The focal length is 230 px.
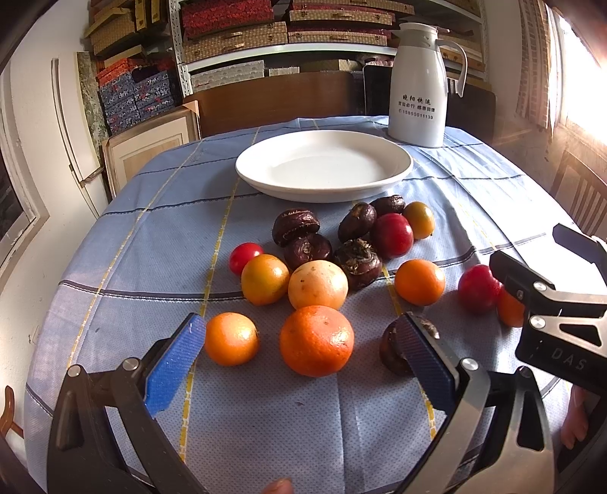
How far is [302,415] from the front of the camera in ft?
0.381

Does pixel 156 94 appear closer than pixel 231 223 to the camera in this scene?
No

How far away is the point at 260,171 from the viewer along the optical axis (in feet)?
1.110

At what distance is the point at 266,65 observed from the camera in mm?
944

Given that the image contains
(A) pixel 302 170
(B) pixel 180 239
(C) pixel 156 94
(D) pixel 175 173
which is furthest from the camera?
(C) pixel 156 94

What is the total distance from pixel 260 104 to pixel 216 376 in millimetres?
1215

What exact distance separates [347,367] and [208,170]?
39.8 centimetres

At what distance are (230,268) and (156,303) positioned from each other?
83 millimetres

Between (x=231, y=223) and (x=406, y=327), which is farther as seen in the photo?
(x=231, y=223)

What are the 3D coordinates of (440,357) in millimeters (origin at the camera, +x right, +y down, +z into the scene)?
(51, 39, 67)

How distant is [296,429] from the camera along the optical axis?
0.109 meters

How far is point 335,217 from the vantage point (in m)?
0.255

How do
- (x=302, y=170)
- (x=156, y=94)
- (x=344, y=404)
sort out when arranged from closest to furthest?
1. (x=344, y=404)
2. (x=302, y=170)
3. (x=156, y=94)

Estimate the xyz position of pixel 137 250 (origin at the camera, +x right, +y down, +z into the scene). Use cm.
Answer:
(-20.9, 0.0, 24.6)

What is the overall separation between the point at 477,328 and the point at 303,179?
0.912ft

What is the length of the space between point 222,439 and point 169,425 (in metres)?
0.040

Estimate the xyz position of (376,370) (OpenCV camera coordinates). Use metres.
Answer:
(0.050, 0.079, 0.133)

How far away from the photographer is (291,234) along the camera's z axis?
0.669 ft

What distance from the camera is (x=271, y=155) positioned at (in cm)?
37.5

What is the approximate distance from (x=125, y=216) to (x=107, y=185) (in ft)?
3.899

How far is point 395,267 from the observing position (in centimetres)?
19.7

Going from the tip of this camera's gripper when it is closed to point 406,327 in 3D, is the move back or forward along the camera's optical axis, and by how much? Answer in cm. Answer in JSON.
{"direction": "back", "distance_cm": 3.3}

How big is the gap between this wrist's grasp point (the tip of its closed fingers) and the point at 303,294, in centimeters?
2.3

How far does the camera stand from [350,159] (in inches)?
14.19

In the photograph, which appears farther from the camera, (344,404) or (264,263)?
(264,263)

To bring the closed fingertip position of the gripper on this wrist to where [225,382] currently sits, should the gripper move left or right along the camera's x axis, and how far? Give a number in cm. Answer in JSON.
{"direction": "left", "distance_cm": 5.0}

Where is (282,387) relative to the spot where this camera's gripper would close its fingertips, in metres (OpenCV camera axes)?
(-0.011, 0.053, 0.001)
